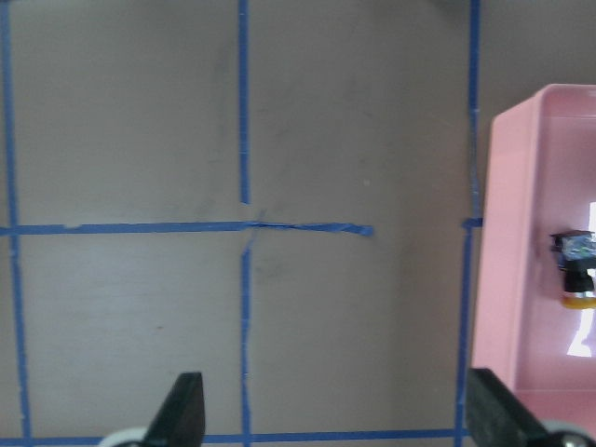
Hey, is the pink tray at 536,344 within 74cm of your fingertips right now? Write 1 for yes and 0 for no. 1
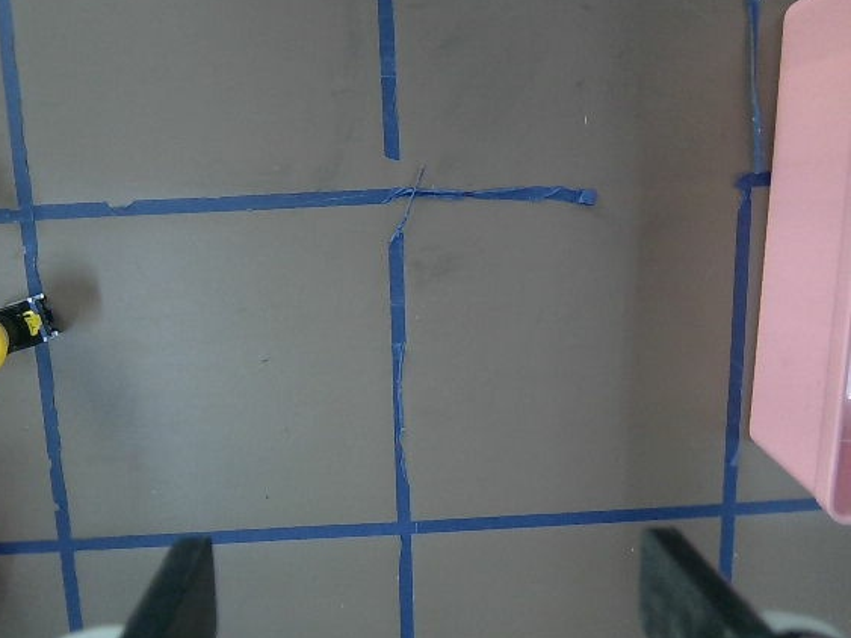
Hey, is the pink tray at 801,387 within 76cm of your fingertips right now? Write 1 for yes and 0 for no. 1
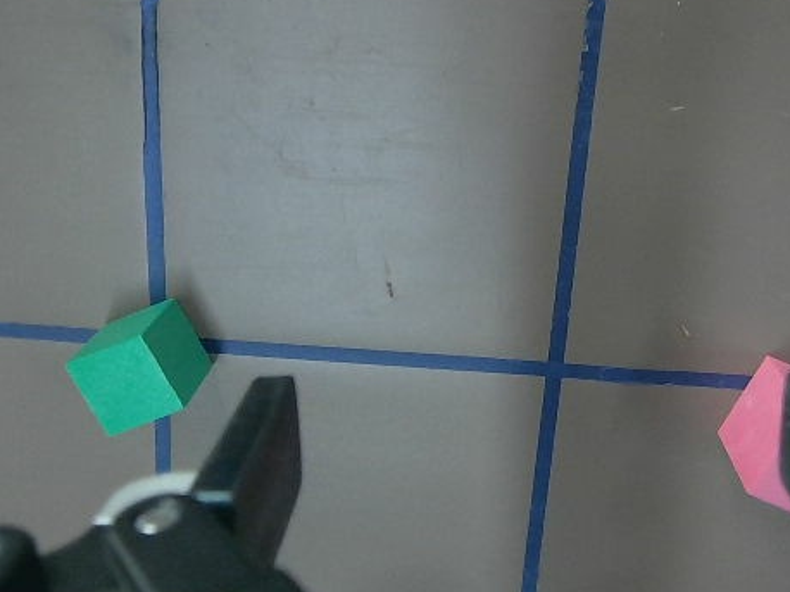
Hey, is the green cube within 20cm of your fingertips right now? Write 1 for yes and 0 for no. 0
